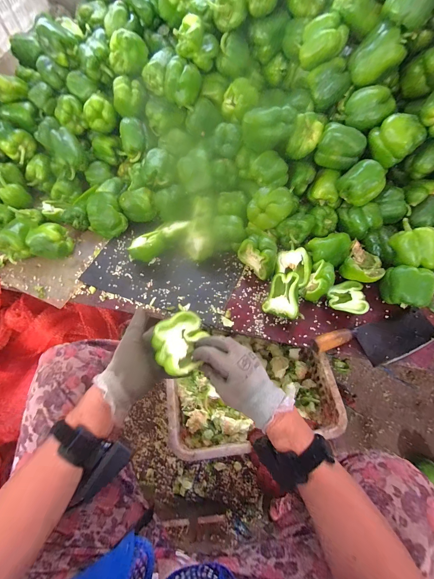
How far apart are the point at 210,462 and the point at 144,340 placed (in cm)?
51.6

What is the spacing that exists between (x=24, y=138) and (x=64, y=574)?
3.408 feet

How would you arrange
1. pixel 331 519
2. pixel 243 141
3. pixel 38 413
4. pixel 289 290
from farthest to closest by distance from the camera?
pixel 243 141, pixel 289 290, pixel 38 413, pixel 331 519

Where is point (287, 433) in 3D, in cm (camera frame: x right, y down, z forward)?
(9.3, 18.9, 32.2)

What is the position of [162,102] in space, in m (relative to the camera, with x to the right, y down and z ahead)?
(-0.155, -0.529, 0.700)

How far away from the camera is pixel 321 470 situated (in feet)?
0.98

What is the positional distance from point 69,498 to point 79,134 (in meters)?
0.94

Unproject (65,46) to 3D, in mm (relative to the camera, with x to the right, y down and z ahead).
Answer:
(-440, -703, 718)

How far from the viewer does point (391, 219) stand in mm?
606

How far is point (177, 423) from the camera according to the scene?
0.50 metres

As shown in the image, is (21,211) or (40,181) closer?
(21,211)

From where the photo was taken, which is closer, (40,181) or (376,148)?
(376,148)

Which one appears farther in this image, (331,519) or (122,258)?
(122,258)

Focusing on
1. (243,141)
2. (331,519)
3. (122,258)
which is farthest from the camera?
(122,258)

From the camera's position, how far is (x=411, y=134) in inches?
21.16

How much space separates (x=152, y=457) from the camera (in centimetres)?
71.0

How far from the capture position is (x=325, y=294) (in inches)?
22.97

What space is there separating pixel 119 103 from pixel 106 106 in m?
0.05

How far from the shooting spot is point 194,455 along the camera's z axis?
1.533 ft

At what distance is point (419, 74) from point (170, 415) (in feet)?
3.13

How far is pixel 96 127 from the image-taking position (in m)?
0.73

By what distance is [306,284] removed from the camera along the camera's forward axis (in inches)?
23.00

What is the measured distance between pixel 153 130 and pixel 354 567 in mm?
967
